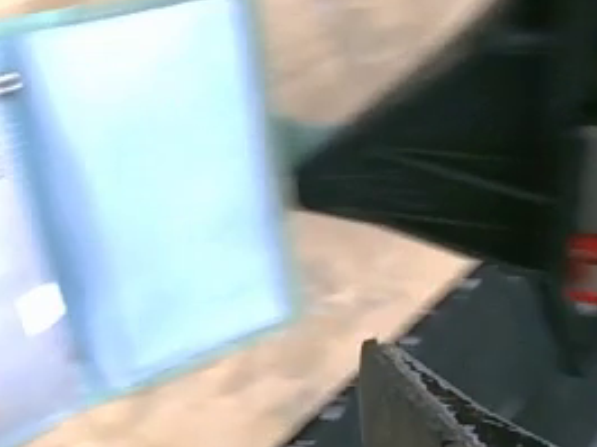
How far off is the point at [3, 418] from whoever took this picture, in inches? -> 8.5 inches
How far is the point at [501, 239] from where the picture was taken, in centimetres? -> 23.8 centimetres
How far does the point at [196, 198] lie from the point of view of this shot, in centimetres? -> 25.5 centimetres
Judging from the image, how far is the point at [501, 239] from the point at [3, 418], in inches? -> 5.4 inches
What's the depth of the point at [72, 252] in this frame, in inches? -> 9.0 inches
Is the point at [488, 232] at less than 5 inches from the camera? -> no
